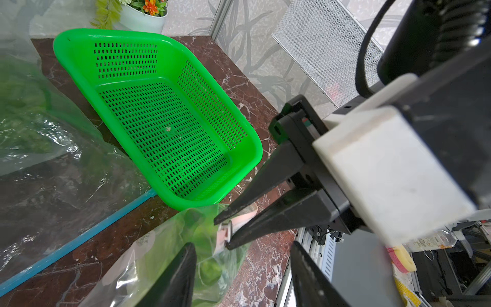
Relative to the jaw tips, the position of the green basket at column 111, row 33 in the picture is higher.
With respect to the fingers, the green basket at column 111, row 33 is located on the left.
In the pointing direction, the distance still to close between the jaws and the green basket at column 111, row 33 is 34 cm.
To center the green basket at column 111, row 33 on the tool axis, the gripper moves 26 cm to the left and 13 cm up.
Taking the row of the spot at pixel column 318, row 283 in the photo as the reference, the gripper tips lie above it.
